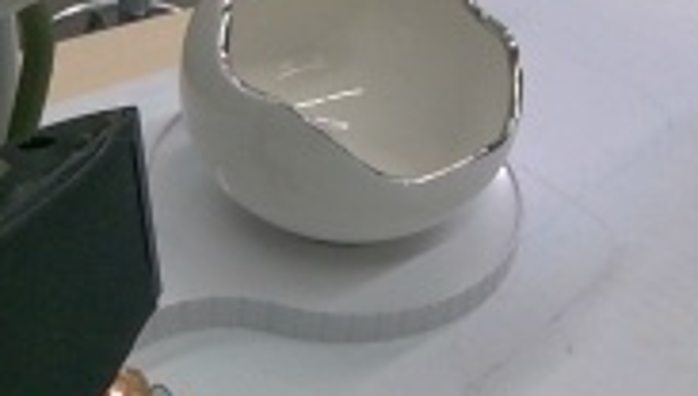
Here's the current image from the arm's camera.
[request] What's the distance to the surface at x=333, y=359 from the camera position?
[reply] 31.9 cm
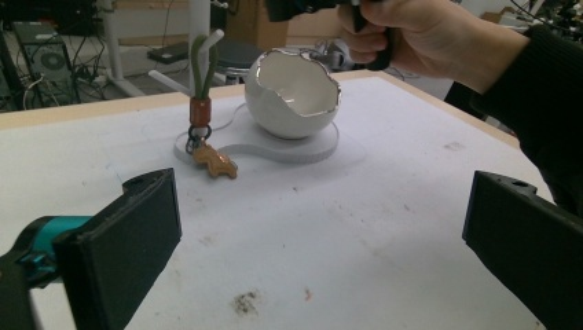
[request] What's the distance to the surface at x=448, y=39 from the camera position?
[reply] 23.6 cm
